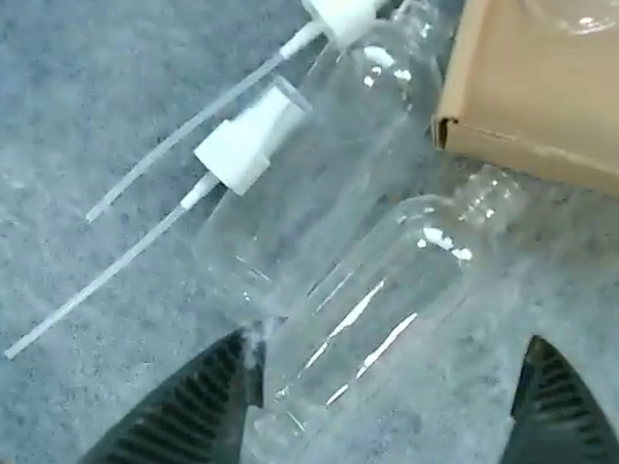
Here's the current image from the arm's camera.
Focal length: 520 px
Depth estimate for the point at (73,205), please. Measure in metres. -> 0.213 metres
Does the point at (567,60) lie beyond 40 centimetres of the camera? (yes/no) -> No
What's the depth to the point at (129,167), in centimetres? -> 20.8 centimetres
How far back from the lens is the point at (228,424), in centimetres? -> 9.4 centimetres
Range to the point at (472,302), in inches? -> 6.9 inches
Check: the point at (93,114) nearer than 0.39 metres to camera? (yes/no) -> Yes
